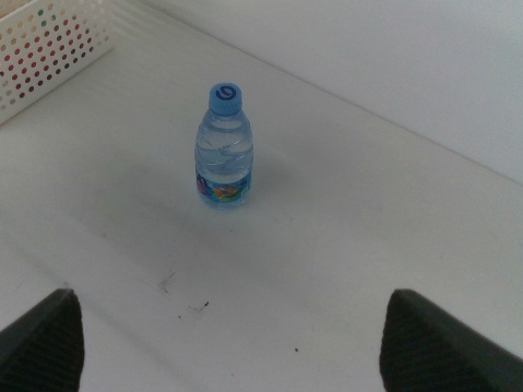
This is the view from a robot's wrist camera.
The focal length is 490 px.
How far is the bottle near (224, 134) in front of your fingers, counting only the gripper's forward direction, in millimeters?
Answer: 376
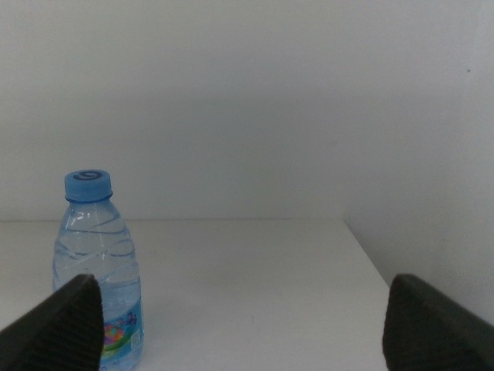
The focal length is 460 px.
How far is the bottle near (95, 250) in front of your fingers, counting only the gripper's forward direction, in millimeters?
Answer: 187
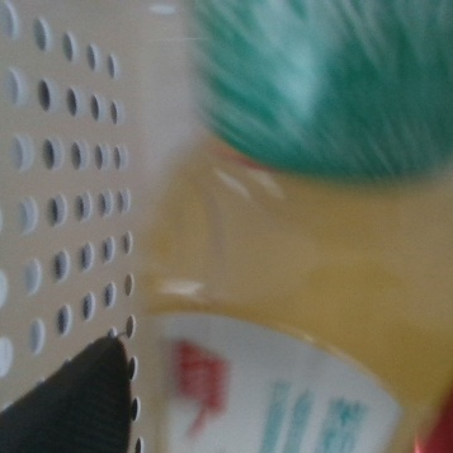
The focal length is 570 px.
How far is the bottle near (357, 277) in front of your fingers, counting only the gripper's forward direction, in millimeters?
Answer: 121
